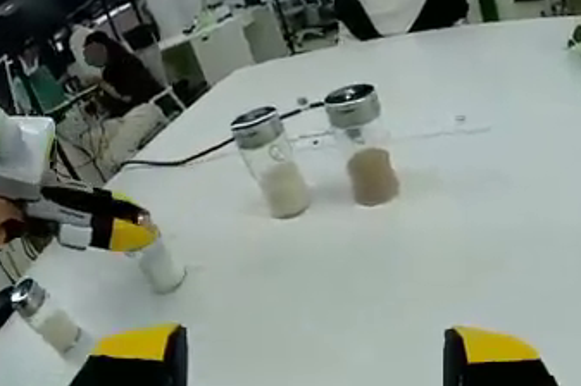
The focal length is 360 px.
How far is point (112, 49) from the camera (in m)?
2.064
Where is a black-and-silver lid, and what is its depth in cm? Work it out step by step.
Location: (350, 107)
Opposite edges: (326, 113), (378, 100)
Apparent span = √((378 − 326)² + (113 − 100)²) = 54 px
Physical span ≈ 5.2 cm
Distance from the camera = focal length × physical span ÷ apparent span = 360 × 5.2 ÷ 54 = 34.7 cm
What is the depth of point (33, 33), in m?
1.320
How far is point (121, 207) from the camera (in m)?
0.346
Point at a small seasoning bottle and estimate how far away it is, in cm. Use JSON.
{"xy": [45, 316], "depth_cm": 29.4}
